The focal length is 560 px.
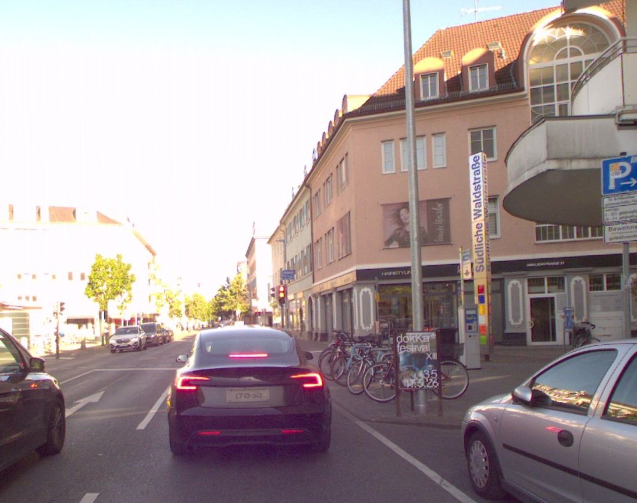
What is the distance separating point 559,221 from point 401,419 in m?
9.08

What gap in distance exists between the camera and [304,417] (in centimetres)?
576

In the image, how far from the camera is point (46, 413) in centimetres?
576

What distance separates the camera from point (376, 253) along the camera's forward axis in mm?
28097

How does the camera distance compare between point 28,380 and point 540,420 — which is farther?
point 28,380

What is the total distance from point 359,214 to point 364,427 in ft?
69.5

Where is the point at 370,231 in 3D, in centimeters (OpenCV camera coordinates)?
(219, -83, 2828)

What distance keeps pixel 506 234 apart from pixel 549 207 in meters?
14.2

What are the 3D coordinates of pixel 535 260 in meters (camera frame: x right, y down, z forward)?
(9.04, 0.57, 26.74)

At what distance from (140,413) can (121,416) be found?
0.35 m

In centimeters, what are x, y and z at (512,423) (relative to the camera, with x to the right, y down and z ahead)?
(137, 126, 433)

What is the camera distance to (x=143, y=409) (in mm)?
9195

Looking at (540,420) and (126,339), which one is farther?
(126,339)

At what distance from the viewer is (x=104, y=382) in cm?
1388

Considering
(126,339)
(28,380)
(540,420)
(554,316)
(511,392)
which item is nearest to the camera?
(540,420)

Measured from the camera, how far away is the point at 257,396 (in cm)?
570

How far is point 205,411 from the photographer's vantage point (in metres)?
5.56

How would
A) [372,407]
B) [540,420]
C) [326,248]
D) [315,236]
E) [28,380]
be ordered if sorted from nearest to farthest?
1. [540,420]
2. [28,380]
3. [372,407]
4. [326,248]
5. [315,236]

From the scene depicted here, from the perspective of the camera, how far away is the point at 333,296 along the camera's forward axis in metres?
33.3

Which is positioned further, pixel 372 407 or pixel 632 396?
pixel 372 407

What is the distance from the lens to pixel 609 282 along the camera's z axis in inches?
1036

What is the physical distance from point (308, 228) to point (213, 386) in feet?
121

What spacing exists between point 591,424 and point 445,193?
81.4 ft
